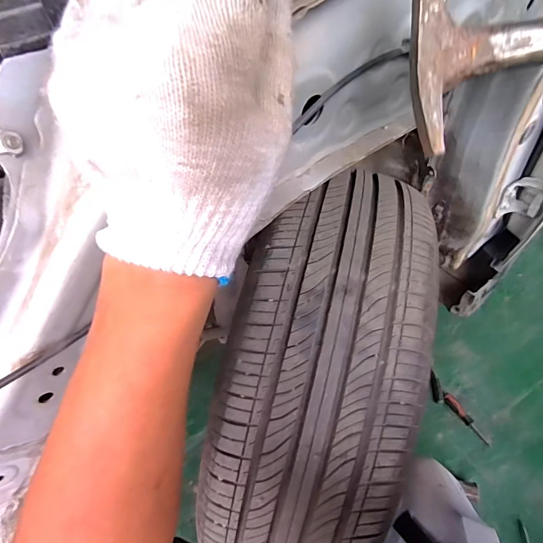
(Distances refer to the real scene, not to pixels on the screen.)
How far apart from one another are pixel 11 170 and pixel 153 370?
0.392 feet

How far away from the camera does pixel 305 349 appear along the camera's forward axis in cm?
35.7

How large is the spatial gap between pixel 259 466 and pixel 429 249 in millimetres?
288

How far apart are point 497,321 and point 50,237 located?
3.897 ft

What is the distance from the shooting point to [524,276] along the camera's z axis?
1.16 metres

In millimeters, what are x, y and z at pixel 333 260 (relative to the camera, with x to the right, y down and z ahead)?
(66, -10, 393)

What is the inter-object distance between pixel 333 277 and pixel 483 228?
1.558 ft

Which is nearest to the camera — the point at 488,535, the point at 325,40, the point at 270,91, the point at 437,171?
the point at 270,91

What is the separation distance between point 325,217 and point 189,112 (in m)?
0.31

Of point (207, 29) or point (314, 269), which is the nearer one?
point (207, 29)

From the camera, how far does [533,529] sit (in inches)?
28.80

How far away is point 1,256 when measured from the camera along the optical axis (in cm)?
20.0

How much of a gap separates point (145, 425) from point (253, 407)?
0.19m

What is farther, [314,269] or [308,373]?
[314,269]

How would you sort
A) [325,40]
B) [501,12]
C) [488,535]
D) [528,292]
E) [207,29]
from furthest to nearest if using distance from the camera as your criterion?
[528,292], [488,535], [501,12], [325,40], [207,29]

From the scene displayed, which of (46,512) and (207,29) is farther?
(46,512)

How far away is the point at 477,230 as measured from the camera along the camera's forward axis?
707 millimetres

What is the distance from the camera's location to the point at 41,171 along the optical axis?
203 millimetres

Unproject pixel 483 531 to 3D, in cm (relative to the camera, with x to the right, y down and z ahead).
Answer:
(31.0, 38.1, 51.5)

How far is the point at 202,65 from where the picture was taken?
0.13m

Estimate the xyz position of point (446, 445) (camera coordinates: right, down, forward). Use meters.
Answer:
(0.424, 0.420, 0.870)

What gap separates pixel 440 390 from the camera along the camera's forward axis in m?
0.93

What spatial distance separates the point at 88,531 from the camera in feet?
0.55
